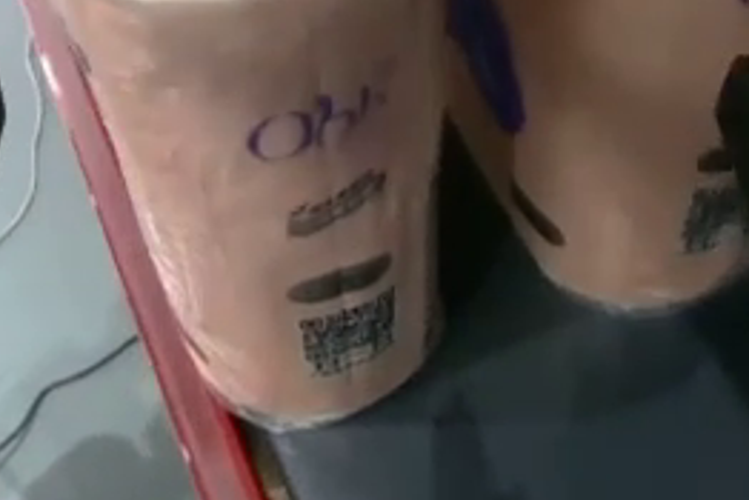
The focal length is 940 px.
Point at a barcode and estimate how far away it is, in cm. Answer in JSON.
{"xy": [347, 335], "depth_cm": 25.0}
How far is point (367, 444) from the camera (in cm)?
28.7
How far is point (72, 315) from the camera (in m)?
1.388
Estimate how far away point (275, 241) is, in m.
0.206
